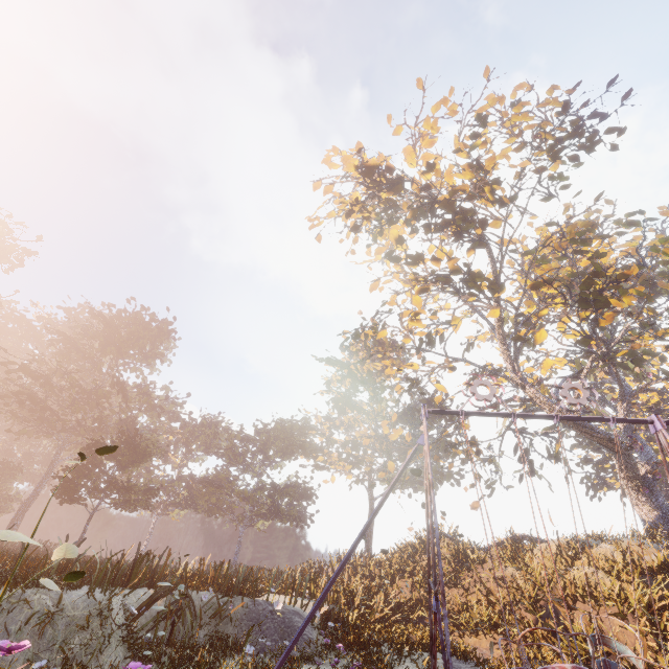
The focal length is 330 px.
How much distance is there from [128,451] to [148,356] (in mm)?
19520

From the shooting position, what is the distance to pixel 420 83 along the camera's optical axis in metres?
17.2

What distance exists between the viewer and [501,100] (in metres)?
18.9

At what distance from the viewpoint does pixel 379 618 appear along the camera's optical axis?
1405 centimetres

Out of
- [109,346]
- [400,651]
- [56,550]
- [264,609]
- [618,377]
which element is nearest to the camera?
[56,550]

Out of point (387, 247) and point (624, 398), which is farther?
point (624, 398)

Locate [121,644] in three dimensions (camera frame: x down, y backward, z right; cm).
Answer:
(612, -661, -420)

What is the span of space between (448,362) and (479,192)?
408 inches

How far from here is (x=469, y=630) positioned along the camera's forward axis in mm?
14484

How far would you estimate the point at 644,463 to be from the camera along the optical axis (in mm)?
22188

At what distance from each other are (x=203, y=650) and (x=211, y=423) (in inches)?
1709

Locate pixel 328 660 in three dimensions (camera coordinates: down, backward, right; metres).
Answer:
(9.12, -9.37, -0.16)

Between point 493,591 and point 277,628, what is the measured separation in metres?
10.6

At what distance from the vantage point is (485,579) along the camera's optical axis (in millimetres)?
16891

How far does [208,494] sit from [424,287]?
3973 cm

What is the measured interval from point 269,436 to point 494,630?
3355 centimetres

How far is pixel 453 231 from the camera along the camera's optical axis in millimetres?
20547

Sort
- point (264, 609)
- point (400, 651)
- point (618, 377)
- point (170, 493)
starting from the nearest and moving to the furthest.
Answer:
point (400, 651) < point (264, 609) < point (618, 377) < point (170, 493)

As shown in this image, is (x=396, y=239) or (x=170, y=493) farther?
(x=170, y=493)

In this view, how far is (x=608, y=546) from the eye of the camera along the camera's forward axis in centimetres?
1548

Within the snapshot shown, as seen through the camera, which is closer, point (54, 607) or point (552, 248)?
point (54, 607)

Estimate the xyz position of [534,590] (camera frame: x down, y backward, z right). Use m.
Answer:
(10.87, -14.23, 8.51)

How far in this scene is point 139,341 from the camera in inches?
1597
